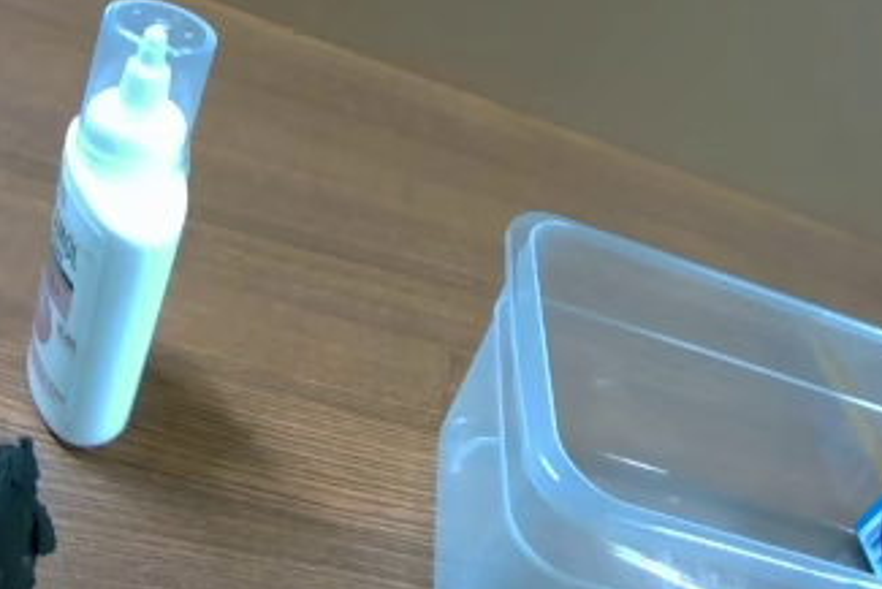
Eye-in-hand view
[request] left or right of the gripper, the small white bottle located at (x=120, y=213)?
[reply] Left.
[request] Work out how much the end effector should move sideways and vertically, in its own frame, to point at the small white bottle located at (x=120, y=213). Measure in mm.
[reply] Left by 93 millimeters / down by 40 millimeters.
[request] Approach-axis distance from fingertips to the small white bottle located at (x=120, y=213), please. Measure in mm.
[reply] 136 millimeters.
